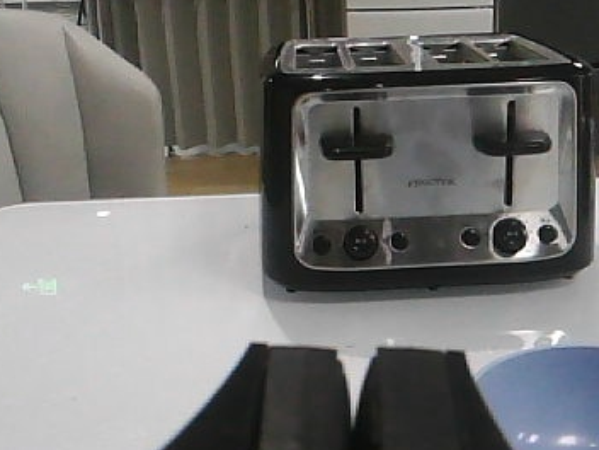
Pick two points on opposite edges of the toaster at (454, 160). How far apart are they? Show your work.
Real size ≈ 24.9 cm
Edge pixels: (261, 167), (592, 155)
Apparent size = √((592 - 261)² + (167 - 155)²) = 331 px
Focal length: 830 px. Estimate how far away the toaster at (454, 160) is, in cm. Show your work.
Depth = focal length × real size / apparent size = 830 × 24.9 / 331 = 62.4 cm
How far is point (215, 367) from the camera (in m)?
0.552
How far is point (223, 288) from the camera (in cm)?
67.9
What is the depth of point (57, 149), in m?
1.615
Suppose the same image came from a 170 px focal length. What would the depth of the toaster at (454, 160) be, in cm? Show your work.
Depth = focal length × real size / apparent size = 170 × 24.9 / 331 = 12.8 cm
